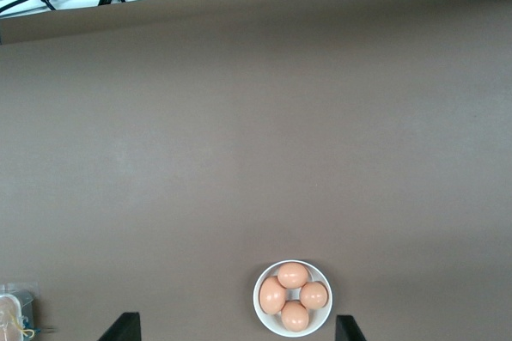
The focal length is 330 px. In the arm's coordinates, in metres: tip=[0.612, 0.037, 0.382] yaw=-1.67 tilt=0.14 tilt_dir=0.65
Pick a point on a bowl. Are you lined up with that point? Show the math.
Bowl: pixel (294, 298)
Going straight down, the gripper lands at: (276, 233)
Error right in the image ≈ 0.027 m
Error up in the image ≈ -0.102 m
Image right, in the arm's axes = (cos(yaw), sin(yaw)) = (cos(-1.67), sin(-1.67)) = (-0.099, -0.995)
Image up, in the arm's axes = (-sin(yaw), cos(yaw)) = (0.995, -0.099)
Move = error right · image right + error up · image up = 0.027 · (-0.099, -0.995) + (-0.102) · (0.995, -0.099) = (-0.104, -0.017) m
Target = tip + move = (0.612, 0.037) + (-0.104, -0.017) = (0.508, 0.020) m
Length of the move = √((-0.104)² + (-0.017)²) = 0.105 m
Lined up (within 0.02 m)? 0.105 ≥ 0.02, so no
